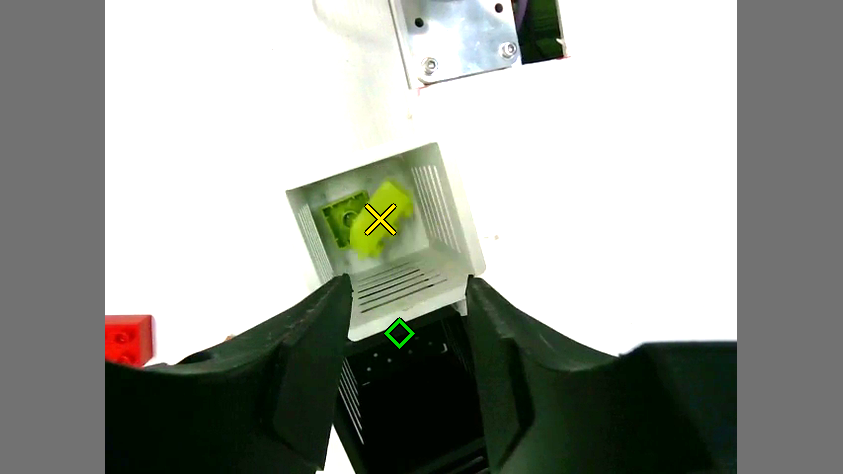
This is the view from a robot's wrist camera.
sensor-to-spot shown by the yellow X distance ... 0.27 m
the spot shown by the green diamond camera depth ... 0.31 m
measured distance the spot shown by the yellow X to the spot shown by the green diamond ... 0.10 m
